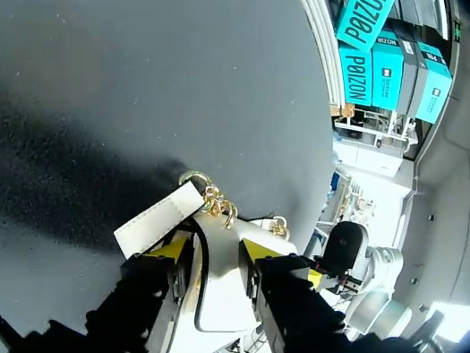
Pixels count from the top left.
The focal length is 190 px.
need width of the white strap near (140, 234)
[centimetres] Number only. 1.7
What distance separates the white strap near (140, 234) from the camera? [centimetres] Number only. 9.5
